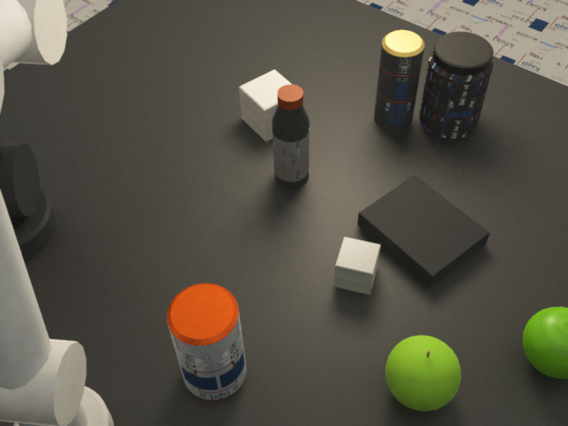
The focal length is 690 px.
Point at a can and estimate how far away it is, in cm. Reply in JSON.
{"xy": [398, 80], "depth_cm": 87.7}
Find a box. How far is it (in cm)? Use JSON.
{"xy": [422, 230], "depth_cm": 81.0}
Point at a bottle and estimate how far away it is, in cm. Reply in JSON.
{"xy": [290, 138], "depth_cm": 81.8}
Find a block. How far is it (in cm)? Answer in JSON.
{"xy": [356, 265], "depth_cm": 75.8}
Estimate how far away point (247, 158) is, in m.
0.924
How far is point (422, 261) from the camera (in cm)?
78.1
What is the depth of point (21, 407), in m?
0.548
